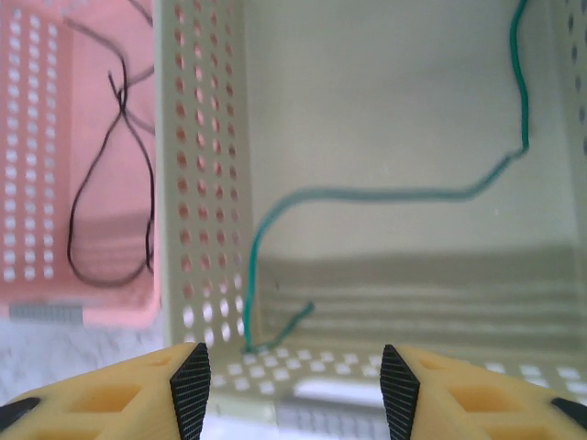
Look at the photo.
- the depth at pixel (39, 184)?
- ~13.1 inches
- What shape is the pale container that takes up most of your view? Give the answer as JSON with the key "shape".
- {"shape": "rectangular"}
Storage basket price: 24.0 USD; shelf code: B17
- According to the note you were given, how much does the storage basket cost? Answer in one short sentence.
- The storage basket costs 24.0 USD.
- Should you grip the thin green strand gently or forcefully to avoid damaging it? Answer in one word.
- Gently
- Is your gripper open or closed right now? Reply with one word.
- Open
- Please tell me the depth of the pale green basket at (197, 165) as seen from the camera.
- ~8.7 inches
